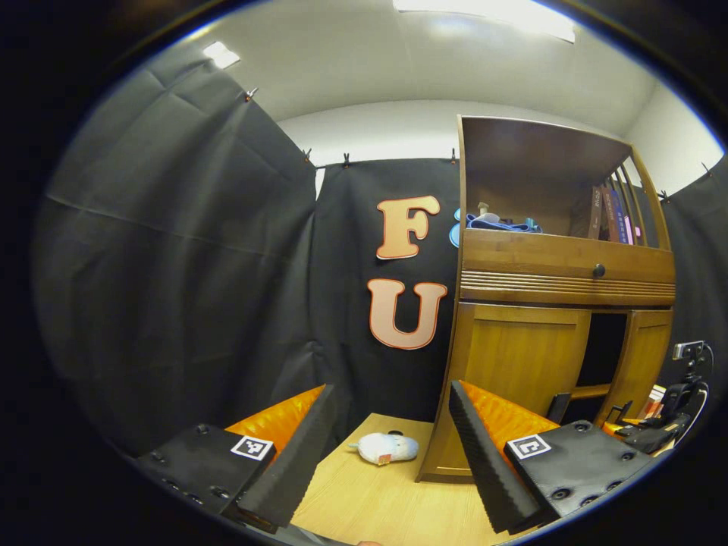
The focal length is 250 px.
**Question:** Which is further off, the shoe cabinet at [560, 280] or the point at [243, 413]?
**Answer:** the point at [243, 413]

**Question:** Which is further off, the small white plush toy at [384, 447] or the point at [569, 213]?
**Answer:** the point at [569, 213]

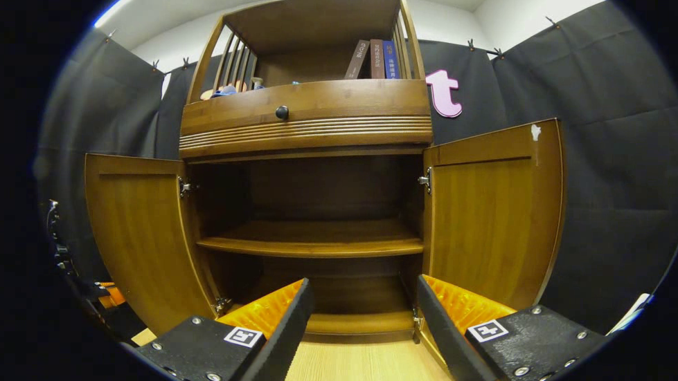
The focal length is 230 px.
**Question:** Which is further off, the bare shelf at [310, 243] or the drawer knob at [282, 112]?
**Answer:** the bare shelf

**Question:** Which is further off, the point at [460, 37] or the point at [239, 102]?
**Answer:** the point at [460, 37]

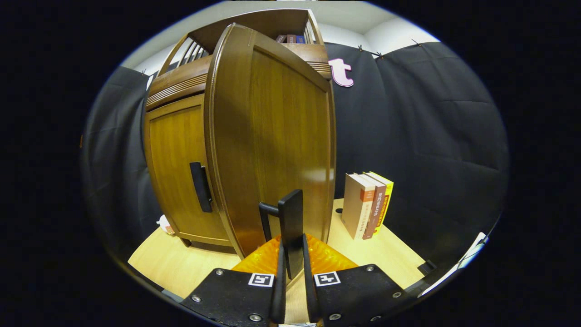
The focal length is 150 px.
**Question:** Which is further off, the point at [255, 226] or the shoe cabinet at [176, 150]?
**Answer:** the shoe cabinet at [176, 150]

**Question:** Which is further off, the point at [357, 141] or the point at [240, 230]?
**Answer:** the point at [357, 141]

